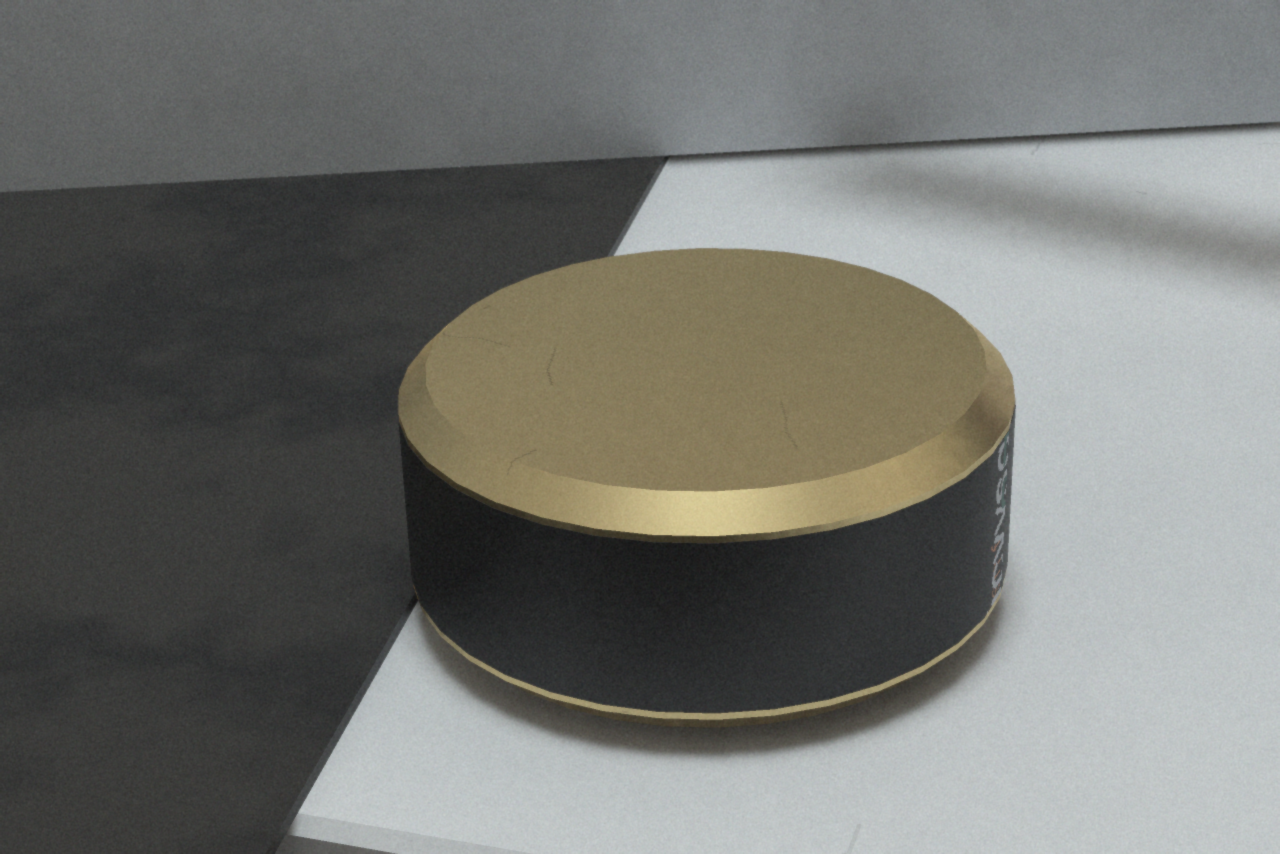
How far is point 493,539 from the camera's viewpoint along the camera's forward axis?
0.30m

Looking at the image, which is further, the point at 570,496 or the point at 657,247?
the point at 657,247

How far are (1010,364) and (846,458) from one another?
0.12m

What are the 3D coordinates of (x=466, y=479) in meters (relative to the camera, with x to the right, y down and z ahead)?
(-0.022, 0.007, 0.297)

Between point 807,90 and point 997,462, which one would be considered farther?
point 807,90

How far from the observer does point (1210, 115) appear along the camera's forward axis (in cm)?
49.5

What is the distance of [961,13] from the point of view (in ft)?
1.58

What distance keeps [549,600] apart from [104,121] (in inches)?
8.77

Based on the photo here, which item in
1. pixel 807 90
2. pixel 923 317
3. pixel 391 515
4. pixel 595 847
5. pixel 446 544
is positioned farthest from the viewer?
pixel 807 90

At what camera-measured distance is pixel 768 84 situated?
484 mm

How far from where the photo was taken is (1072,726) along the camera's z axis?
304 millimetres

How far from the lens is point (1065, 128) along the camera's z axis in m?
0.49

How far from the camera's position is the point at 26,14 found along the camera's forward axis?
46.4 cm

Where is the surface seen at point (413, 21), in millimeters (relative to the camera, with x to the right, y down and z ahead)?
(-46, -82, 472)

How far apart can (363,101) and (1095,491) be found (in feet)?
0.62

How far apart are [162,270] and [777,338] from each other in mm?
161

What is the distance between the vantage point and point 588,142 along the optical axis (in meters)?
0.49
